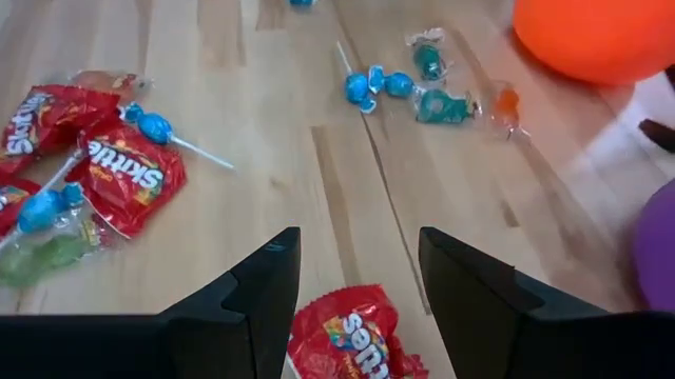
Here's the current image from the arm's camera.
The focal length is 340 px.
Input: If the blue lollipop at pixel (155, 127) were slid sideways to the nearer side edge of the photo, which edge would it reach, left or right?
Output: left
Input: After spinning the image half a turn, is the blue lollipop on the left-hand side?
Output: no
